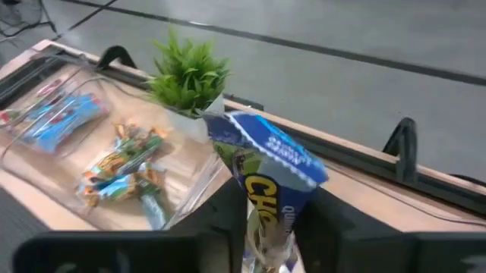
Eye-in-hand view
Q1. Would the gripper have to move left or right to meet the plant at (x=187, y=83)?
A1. Left.

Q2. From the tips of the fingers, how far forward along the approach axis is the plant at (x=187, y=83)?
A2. 0.217 m.

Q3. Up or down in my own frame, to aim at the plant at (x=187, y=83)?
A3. Up.

